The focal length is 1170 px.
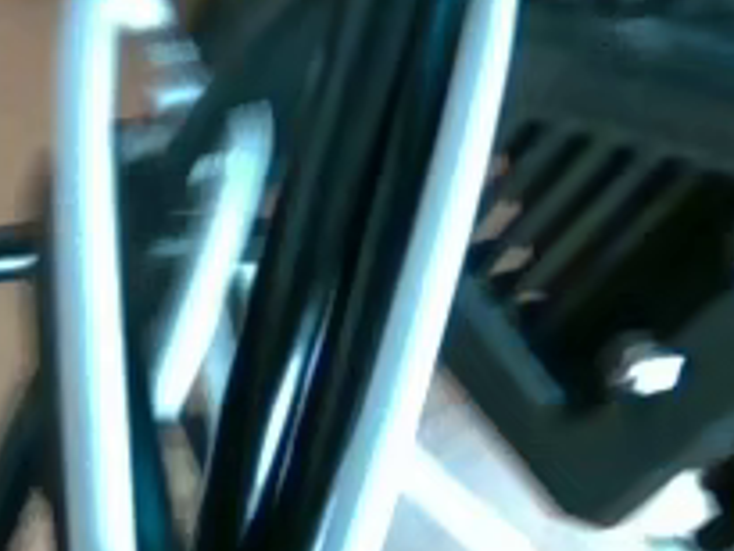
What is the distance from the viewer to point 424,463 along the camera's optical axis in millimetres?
525

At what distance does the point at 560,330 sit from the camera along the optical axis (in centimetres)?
14.2

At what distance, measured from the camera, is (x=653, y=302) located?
0.14 meters

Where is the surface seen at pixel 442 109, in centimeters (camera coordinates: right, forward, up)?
(0.5, 8.7, 1.2)

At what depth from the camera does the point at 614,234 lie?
134mm

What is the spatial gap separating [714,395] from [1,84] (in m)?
0.23

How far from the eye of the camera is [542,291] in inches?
5.57

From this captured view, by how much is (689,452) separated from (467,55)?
6.9 cm

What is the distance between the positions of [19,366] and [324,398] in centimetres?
24.8

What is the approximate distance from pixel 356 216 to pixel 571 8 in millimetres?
53

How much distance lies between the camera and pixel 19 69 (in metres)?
0.31

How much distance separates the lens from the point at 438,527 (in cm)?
53.8

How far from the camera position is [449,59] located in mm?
89

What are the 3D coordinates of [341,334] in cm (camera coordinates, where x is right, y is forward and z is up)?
(-0.2, 8.3, -0.4)

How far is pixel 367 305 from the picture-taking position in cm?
8.3

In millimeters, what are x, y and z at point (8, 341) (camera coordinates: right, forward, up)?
(-98, 310, -18)
